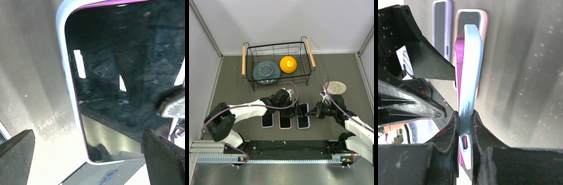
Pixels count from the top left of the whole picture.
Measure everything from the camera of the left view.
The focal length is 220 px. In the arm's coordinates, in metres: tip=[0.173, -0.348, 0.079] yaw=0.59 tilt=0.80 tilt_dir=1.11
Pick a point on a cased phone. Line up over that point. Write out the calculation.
Cased phone: pixel (128, 73)
Spot straight below the gripper: (79, 130)
Gap right in the image ≈ 0.019 m
Gap up in the image ≈ 0.044 m
Image right, in the arm's axes = (cos(yaw), sin(yaw)) = (cos(0.59), sin(0.59)) = (0.831, 0.556)
Image up, in the arm's axes = (-sin(yaw), cos(yaw)) = (-0.556, 0.831)
Move = gap right · image right + gap up · image up = 0.019 · (0.831, 0.556) + 0.044 · (-0.556, 0.831) = (-0.009, 0.047) m
New position = tip + move = (0.173, -0.348) + (-0.009, 0.047) = (0.164, -0.301) m
Length of the move = √((-0.009)² + 0.047²) = 0.048 m
Lined up before moving (within 0.02 m)? 0.048 ≥ 0.02, so no
